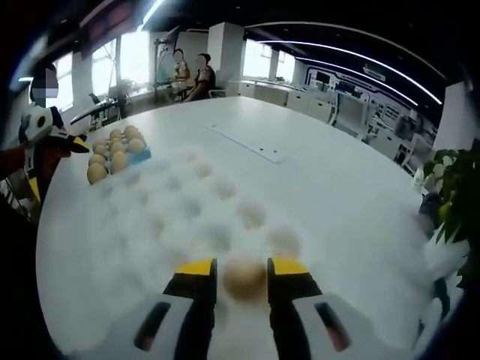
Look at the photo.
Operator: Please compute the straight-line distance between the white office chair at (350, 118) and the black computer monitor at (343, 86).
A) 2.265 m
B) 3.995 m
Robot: B)
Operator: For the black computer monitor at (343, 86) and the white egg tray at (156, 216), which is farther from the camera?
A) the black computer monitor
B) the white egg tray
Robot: A)
